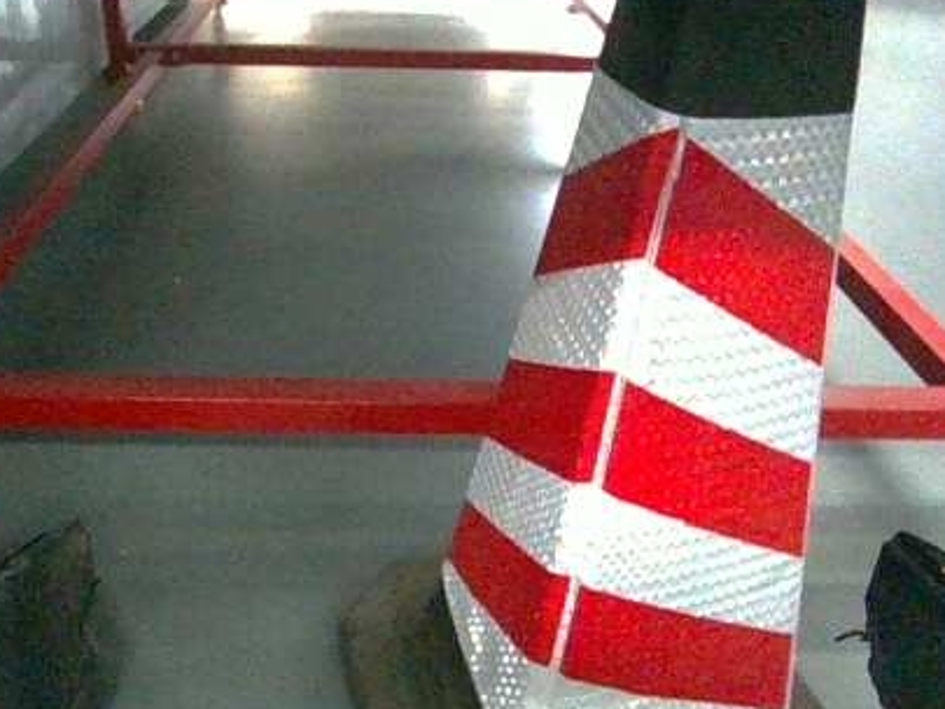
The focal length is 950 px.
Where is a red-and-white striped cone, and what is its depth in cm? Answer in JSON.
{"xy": [624, 567], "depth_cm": 54.4}
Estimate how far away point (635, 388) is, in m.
0.49
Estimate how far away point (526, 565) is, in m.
0.59
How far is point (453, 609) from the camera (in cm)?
71.7
